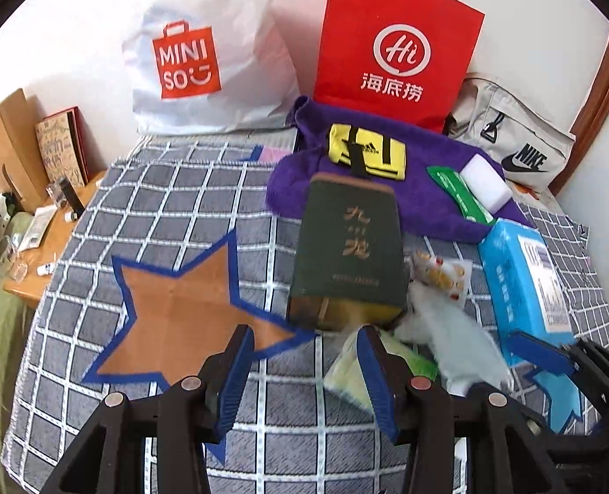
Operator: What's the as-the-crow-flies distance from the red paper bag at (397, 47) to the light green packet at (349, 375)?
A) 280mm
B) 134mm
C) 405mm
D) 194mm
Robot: C
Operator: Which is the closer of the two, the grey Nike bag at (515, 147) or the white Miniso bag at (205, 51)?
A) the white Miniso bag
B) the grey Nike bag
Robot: A
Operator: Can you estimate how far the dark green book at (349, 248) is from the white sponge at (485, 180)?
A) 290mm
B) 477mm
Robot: A
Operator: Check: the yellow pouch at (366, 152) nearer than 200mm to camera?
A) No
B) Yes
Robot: A
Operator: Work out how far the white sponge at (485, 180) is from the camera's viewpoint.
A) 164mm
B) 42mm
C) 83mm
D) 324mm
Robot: D
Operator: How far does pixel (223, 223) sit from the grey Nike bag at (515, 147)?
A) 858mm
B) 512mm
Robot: B
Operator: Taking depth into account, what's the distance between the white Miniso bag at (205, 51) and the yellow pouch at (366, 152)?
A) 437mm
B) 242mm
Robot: B
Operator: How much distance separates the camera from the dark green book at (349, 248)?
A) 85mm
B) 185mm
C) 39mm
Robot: B
